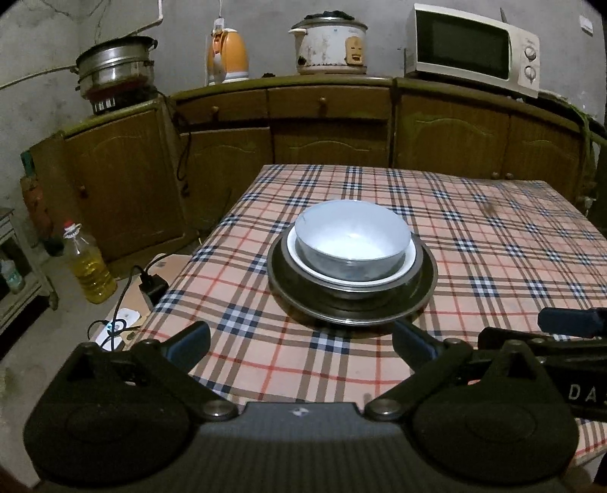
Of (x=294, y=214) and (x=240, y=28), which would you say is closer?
(x=294, y=214)

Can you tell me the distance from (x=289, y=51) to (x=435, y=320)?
1314mm

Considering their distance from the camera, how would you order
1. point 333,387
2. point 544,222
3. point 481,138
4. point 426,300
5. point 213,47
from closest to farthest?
point 333,387 < point 426,300 < point 544,222 < point 481,138 < point 213,47

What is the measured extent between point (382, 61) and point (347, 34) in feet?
1.175

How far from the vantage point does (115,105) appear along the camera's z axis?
78.5 cm

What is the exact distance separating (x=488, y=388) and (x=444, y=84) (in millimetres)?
871

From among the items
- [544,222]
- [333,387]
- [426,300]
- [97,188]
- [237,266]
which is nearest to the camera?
[333,387]

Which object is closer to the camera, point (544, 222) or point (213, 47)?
point (544, 222)

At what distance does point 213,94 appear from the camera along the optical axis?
0.818 metres

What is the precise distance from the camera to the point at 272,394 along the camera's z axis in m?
0.236

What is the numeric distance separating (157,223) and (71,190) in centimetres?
41.5

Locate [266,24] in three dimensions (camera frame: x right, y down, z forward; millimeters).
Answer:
(-175, -1120, 1001)

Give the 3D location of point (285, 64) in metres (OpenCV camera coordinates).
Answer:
(-0.084, -0.921, 1.114)

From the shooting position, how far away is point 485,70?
0.612m

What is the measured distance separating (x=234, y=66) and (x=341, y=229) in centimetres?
88.7

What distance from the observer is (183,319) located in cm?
31.1

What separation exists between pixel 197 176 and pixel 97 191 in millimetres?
419

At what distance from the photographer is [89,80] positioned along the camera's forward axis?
0.680 m

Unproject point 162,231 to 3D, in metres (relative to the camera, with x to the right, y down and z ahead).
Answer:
(-0.598, -0.117, 1.109)

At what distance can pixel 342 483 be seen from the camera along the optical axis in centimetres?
3.8

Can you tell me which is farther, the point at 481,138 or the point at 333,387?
the point at 481,138

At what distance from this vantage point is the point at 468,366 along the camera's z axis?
8.2 cm

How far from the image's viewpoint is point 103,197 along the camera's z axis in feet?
2.927
